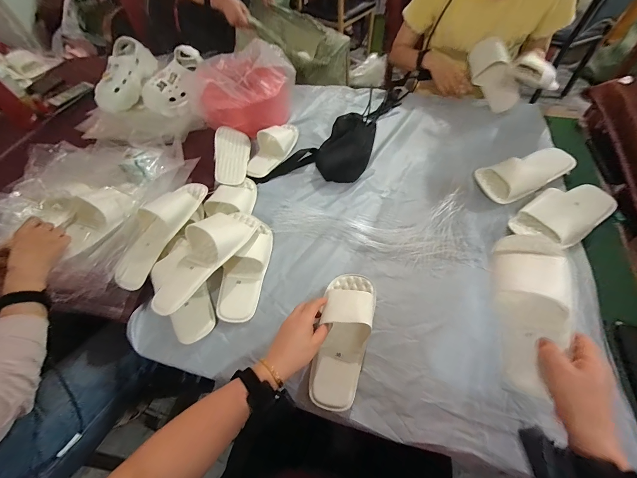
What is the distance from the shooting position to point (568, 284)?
391 mm

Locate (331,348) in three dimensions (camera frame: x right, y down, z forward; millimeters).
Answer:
(24, 197, 493)

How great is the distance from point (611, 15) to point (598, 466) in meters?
2.234

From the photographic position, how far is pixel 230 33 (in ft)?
3.630

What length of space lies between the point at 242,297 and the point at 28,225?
43.0cm

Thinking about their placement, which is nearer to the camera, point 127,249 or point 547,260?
point 547,260

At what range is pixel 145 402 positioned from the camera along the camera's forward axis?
3.003 feet

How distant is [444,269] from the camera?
56.2cm

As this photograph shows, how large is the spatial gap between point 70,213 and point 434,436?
85.5cm

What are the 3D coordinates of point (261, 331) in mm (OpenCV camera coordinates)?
(-111, 179, 534)

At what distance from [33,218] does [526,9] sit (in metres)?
1.317

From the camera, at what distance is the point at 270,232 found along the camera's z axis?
2.111ft

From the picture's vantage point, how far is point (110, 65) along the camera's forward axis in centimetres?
87.5

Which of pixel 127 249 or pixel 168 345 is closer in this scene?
pixel 168 345

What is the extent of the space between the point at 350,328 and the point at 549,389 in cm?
28.9

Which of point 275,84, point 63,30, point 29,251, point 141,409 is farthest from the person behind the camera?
point 63,30

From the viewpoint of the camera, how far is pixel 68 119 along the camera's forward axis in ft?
3.066

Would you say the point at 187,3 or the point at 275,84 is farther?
the point at 187,3

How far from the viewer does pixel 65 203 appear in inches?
25.48

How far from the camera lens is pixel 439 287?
0.550m

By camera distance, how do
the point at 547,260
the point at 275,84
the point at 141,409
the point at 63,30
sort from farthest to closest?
the point at 63,30 > the point at 141,409 > the point at 275,84 > the point at 547,260

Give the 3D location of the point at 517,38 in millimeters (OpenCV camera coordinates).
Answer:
(614, -618, 845)

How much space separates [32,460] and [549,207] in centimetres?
110.2
